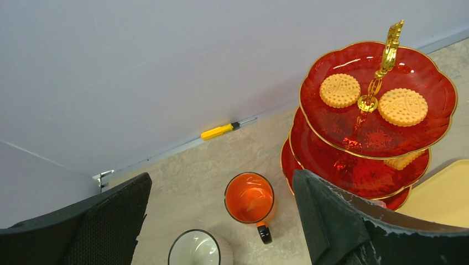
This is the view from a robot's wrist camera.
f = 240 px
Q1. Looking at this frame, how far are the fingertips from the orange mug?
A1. 35.5cm.

